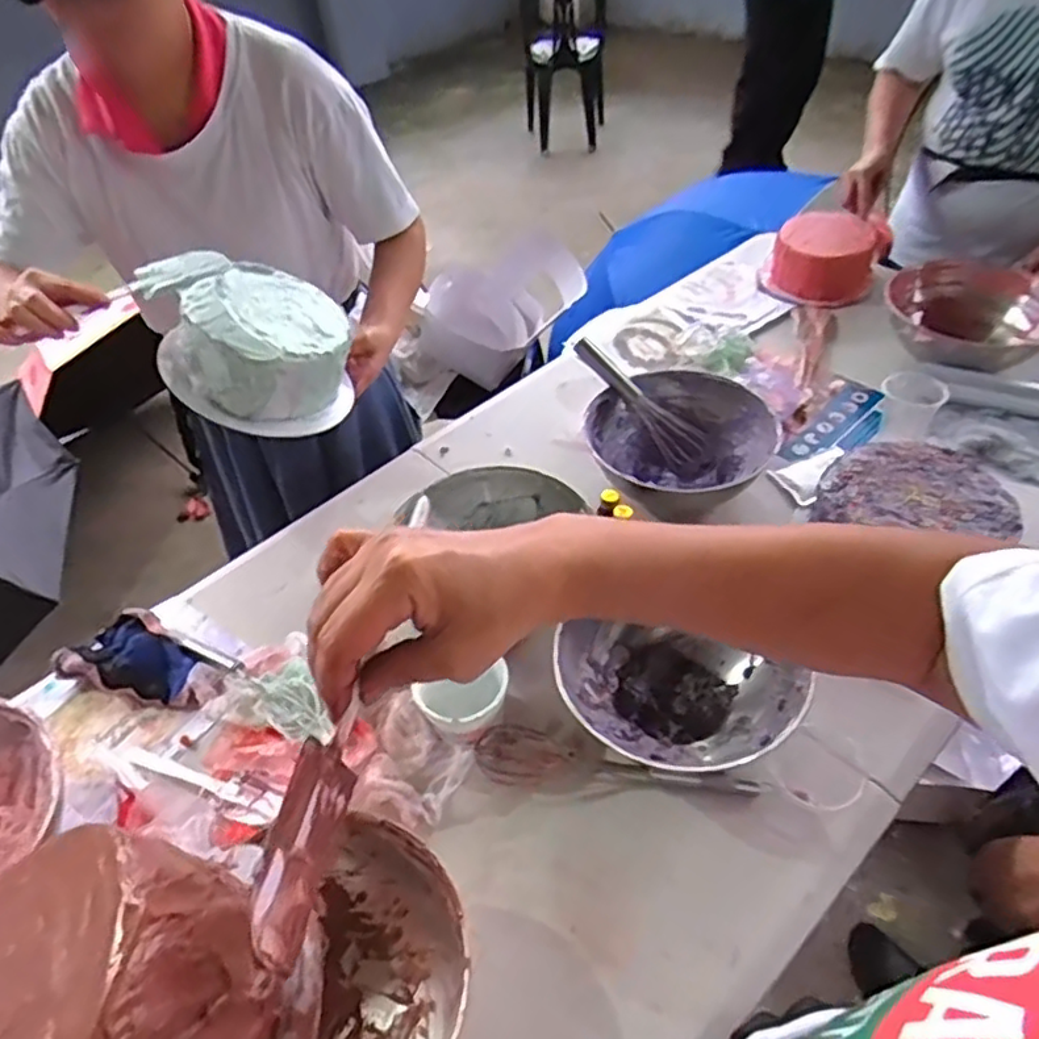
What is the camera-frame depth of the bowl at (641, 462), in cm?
99.7
